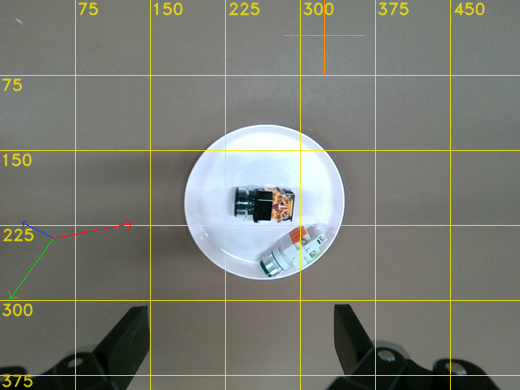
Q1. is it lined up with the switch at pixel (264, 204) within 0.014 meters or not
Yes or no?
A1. No

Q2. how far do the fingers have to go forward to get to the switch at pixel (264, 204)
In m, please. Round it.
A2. Roughly 0.19 meters

